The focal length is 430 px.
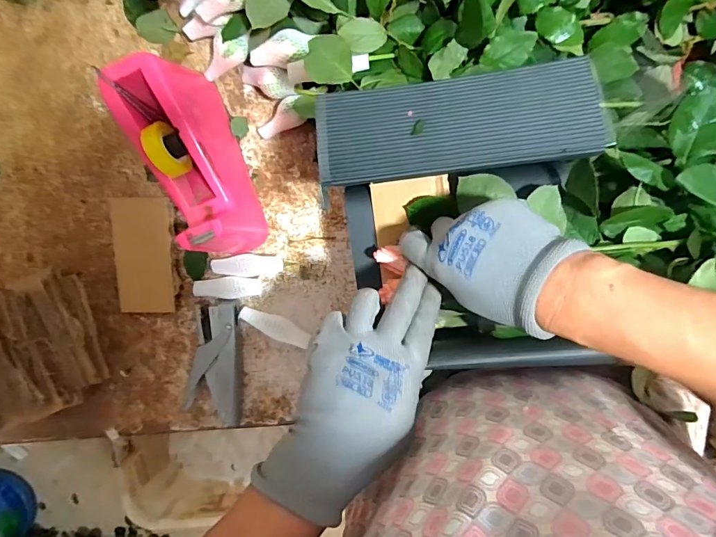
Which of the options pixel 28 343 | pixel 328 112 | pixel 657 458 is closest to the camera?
pixel 657 458

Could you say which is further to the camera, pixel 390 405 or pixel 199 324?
pixel 199 324

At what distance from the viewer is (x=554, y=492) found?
222mm

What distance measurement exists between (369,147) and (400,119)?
0.106 feet

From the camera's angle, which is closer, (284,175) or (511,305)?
(511,305)

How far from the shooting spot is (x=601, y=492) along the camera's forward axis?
8.44 inches

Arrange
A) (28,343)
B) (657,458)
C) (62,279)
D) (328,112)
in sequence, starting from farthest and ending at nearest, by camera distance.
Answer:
(62,279)
(28,343)
(328,112)
(657,458)

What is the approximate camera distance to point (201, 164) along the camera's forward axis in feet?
1.45

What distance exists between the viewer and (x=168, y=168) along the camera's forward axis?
435mm

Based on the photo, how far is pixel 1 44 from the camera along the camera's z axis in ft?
1.75

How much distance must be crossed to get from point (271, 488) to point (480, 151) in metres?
0.28

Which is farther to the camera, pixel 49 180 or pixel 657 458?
pixel 49 180

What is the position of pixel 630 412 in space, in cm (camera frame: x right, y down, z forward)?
(19.9, 10.5, 30.5)

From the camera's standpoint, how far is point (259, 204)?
51.7cm

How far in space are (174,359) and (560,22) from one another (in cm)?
56.3

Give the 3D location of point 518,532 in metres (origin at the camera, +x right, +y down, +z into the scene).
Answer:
(0.080, 0.131, 0.210)

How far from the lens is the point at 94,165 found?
0.55m

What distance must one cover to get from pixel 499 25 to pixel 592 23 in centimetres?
8.5

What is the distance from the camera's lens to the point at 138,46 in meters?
0.52

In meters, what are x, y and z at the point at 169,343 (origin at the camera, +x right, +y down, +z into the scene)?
(-0.235, 0.094, 0.555)

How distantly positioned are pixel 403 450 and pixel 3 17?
2.133 ft

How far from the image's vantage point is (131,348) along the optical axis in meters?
0.57

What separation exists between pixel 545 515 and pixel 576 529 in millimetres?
16
